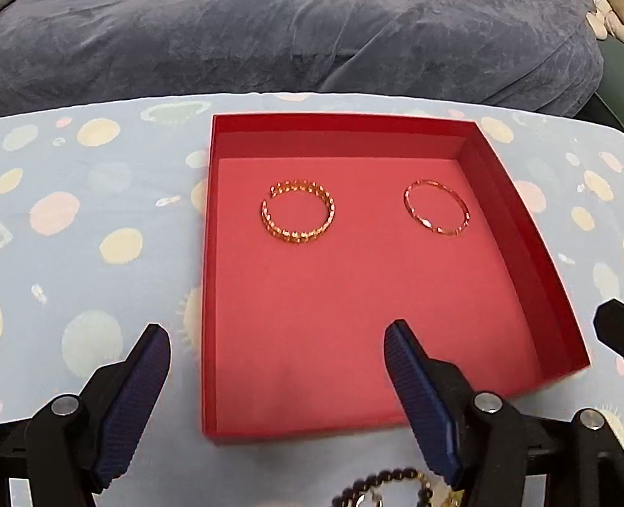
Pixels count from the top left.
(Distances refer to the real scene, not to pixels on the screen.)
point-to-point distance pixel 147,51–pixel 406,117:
60.2 cm.
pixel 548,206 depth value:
35.1 cm.
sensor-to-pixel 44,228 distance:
26.4 cm.
